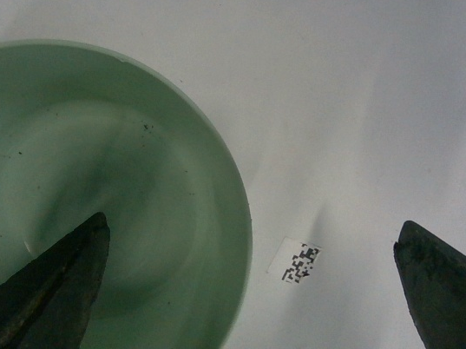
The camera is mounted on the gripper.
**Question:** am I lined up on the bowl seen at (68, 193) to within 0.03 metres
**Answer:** no

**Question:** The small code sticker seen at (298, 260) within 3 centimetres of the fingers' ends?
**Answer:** no

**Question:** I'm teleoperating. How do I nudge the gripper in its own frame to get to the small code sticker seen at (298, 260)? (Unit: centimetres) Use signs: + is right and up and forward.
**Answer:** (2.3, -4.6, 2.9)

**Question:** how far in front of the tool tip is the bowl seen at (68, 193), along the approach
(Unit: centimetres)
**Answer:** 3.6

